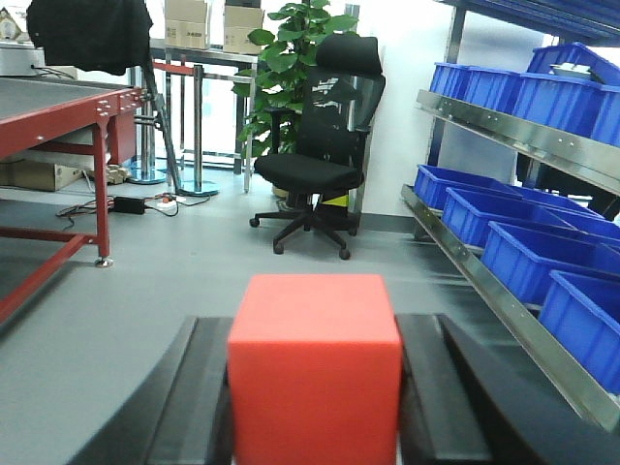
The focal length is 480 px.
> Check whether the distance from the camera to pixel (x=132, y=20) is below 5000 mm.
Yes
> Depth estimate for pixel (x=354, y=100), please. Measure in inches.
112.3
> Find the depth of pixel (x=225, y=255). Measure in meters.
2.564
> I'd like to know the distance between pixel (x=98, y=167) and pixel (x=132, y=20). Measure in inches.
28.3
